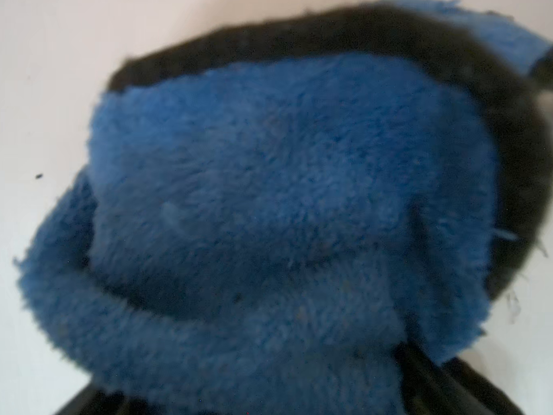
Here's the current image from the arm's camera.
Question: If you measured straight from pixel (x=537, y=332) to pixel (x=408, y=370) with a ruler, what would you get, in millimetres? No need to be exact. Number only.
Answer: 71

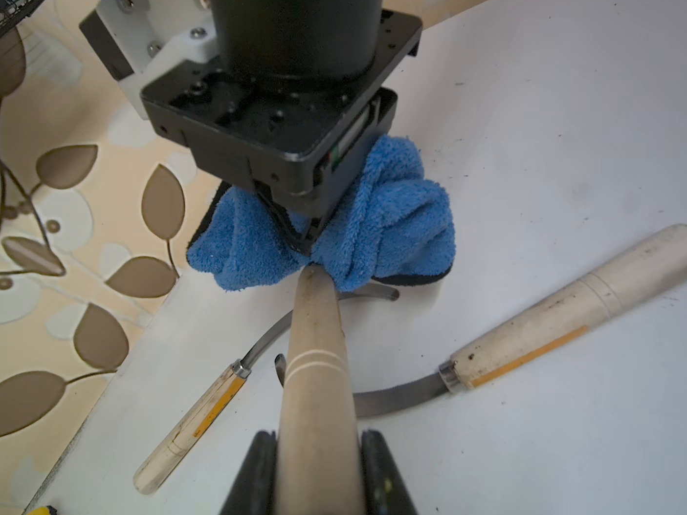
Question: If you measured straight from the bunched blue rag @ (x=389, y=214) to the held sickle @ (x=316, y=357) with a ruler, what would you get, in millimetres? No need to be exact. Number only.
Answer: 76

